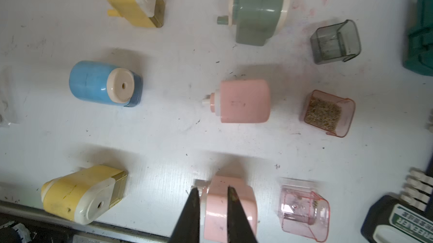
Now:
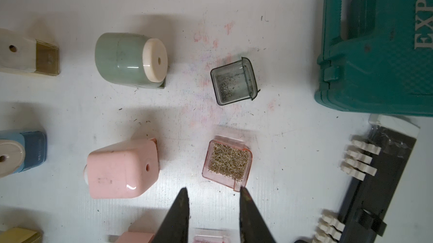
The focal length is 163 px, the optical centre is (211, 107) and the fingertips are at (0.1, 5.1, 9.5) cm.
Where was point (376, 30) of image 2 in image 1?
out of view
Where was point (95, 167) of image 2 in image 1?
[229, 92]
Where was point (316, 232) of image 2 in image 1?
[404, 188]
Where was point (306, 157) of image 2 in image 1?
[394, 118]
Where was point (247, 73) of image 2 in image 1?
[341, 39]
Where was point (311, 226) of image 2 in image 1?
[399, 183]
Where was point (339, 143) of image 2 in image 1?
[425, 107]
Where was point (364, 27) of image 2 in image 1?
out of view
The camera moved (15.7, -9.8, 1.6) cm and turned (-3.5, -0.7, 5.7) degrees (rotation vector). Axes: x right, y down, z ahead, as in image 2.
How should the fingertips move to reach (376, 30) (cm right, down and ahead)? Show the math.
Same point in image 1: out of view, so can't triangulate
Estimated depth ≈ 17.8 cm
Right of the camera ≈ 18.2 cm
Down from the camera ≈ -7.9 cm
Offset = (right, down, depth) − fingertips = (18.2, -7.9, 17.8) − (0.1, 5.1, 9.5) = (18.1, -13.0, 8.3) cm
Between the fingers? no
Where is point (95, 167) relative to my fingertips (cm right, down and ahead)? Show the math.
Same point in image 1: (229, 92)
Lens distortion: small
With the camera's turn undone = (229, 92) rotated by (3.5, 0.7, -5.7) degrees = (229, 80)
Shift in x = 229 − 95 = 134 px
Pixels from centre = 229 − 211 = 18 px
Depth = (focal length × move right − pixels from centre × move ahead) ÷ shift = (163 × 15.7 − 18 × 1.6) ÷ 134 = (2559.1 − 28.8) ÷ 134 = 2530.3 ÷ 134 = 18.9 cm
Right of the camera ≈ -13.5 cm
Down from the camera ≈ 6.5 cm
Offset = (right, down, depth) − fingertips = (-13.5, 6.5, 18.9) − (0.1, 5.1, 9.5) = (-13.6, 1.4, 9.4) cm
Between the fingers? no
